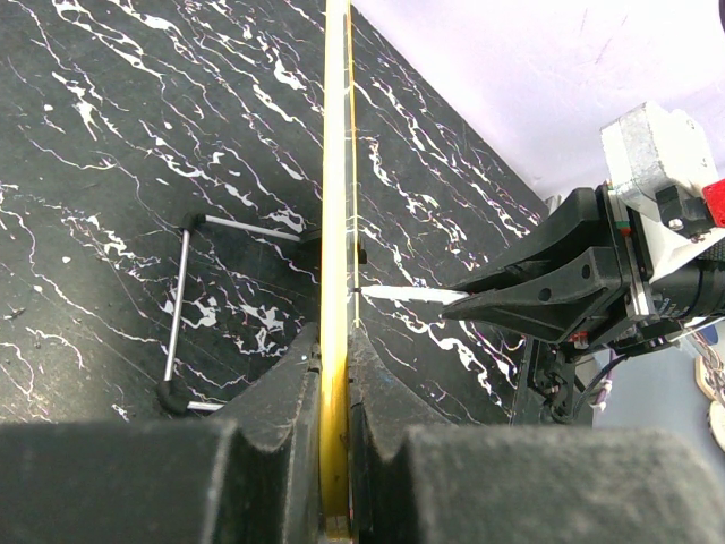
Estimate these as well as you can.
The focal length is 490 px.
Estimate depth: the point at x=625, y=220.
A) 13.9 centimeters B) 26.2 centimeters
B
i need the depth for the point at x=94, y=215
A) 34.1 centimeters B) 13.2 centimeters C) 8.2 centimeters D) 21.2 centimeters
A
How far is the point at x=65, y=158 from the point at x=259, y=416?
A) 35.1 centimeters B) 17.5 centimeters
A
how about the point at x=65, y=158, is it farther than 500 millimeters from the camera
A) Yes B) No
B
